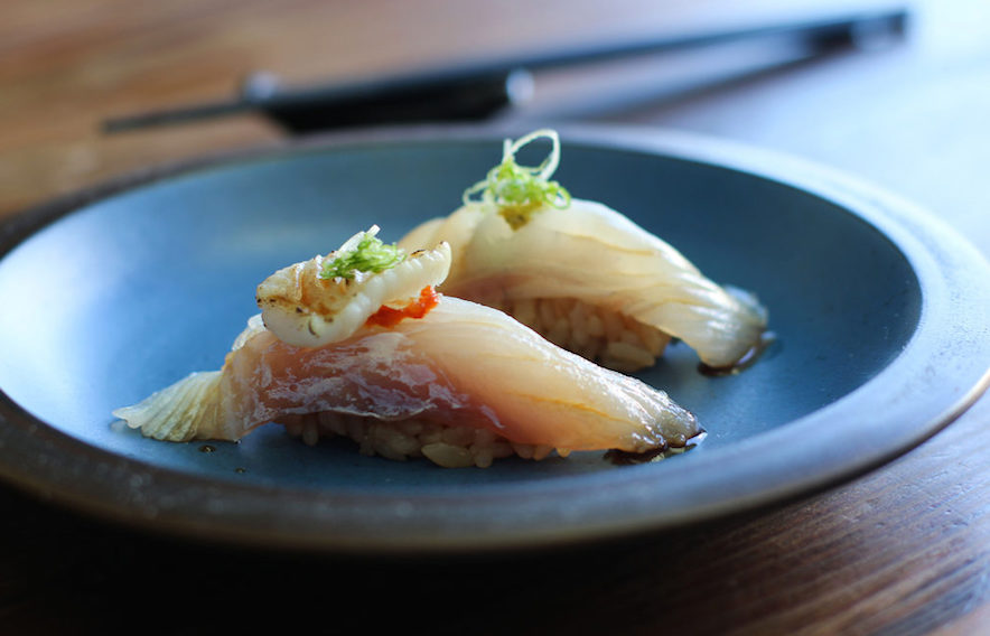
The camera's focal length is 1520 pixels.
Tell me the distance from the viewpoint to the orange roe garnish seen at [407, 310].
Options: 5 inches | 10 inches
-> 10 inches
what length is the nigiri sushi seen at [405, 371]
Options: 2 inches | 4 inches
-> 4 inches
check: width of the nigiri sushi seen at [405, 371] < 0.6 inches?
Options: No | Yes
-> No
